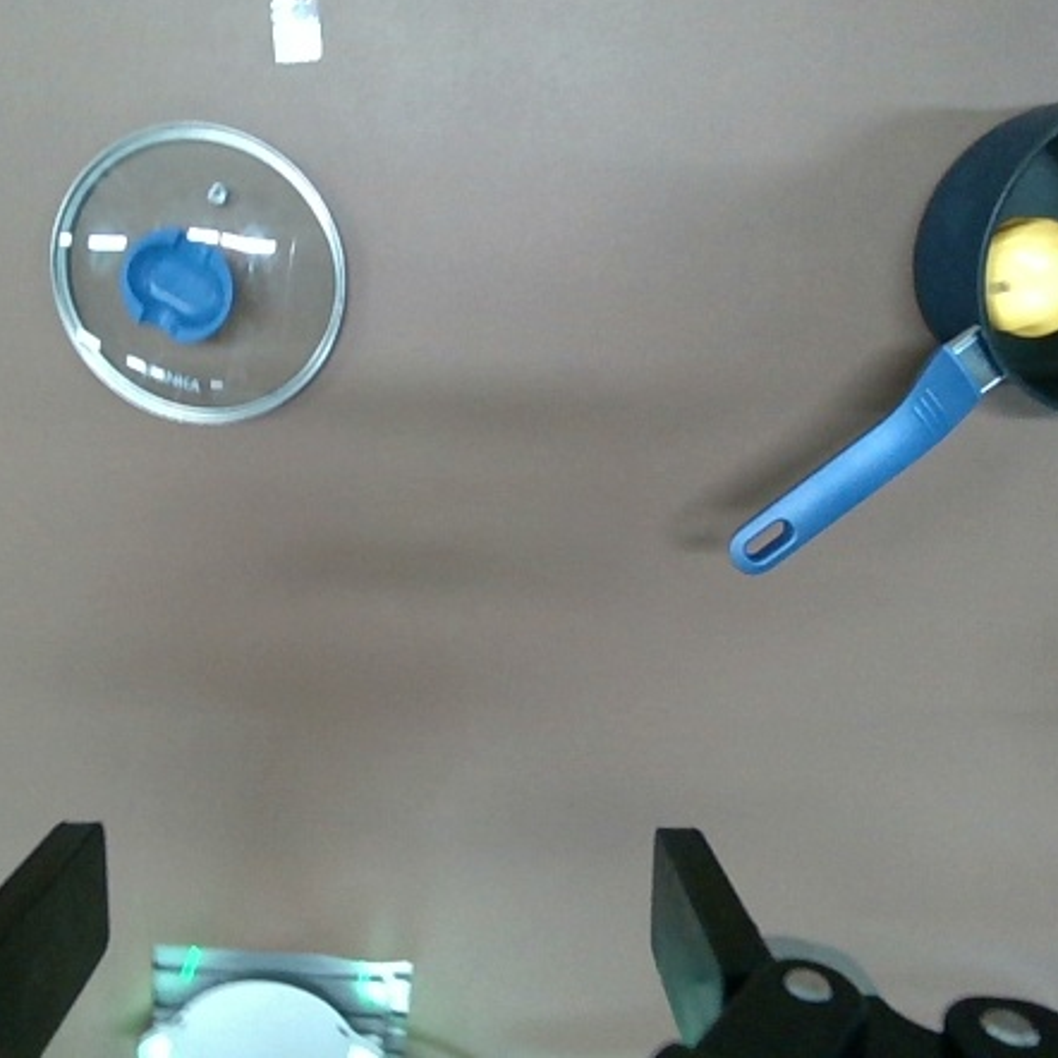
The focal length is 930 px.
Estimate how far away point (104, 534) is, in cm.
59.6
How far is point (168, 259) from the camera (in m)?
0.488
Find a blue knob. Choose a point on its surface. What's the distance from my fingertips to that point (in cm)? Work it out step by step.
Where the fingertips would meet: at (384, 844), depth ≈ 16.4 cm
Blue knob: at (178, 281), depth ≈ 49.1 cm
Ahead = object depth − fingertip depth = 49.1 − 16.4 = 32.7 cm
Right of the fingertips ≈ -13.0 cm
Down from the fingertips ≈ -17.5 cm
Distance = √(ahead² + right² + down²) = √(32.7² + (-13.0)² + (-17.5)²) = 39.3 cm
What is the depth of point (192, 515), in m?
0.592
